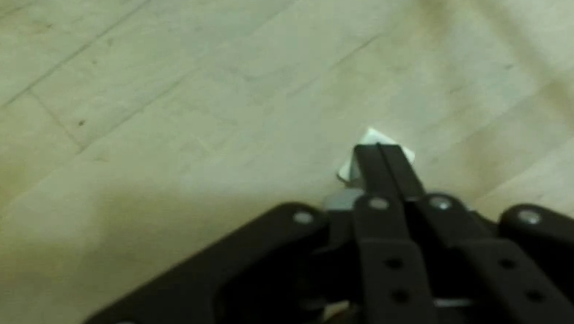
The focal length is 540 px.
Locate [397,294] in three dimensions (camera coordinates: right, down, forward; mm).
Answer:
(18, 22, 91)

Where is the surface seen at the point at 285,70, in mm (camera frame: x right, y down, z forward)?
(-1, -28, 161)

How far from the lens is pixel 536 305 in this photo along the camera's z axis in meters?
0.09

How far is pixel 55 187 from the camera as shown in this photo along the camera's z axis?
0.537ft

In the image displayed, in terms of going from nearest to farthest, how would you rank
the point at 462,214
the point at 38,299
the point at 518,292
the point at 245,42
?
the point at 518,292
the point at 462,214
the point at 245,42
the point at 38,299

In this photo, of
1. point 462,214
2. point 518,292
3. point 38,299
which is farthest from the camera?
point 38,299

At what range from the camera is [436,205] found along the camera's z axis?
128 millimetres

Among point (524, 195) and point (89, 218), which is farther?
point (524, 195)

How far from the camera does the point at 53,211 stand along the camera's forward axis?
16.7 cm

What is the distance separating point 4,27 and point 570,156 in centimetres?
18.4

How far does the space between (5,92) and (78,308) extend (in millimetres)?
76

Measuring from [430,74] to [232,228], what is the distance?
81mm

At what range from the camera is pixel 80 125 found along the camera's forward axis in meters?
0.16

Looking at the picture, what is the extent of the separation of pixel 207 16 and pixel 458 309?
10.1 cm

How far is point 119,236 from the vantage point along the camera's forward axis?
17.4 centimetres

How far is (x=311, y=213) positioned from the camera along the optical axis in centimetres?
12.2

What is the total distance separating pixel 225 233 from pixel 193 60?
0.193 ft

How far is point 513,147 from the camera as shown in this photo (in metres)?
0.18

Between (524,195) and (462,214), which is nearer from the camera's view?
(462,214)

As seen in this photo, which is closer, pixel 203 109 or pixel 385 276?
pixel 385 276

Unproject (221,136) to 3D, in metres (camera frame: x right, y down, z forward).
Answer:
(-0.020, -0.008, 0.166)

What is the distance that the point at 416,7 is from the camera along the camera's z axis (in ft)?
0.52
